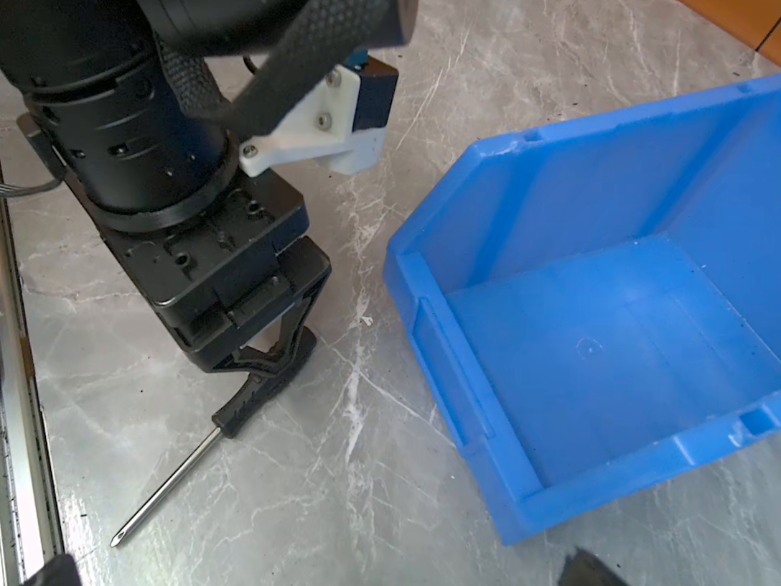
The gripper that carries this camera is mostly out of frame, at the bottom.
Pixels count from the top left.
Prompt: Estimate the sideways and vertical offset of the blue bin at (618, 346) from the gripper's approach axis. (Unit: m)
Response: Right: 0.189 meters, down: 0.073 meters

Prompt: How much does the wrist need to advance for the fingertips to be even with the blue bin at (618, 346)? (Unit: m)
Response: 0.195 meters

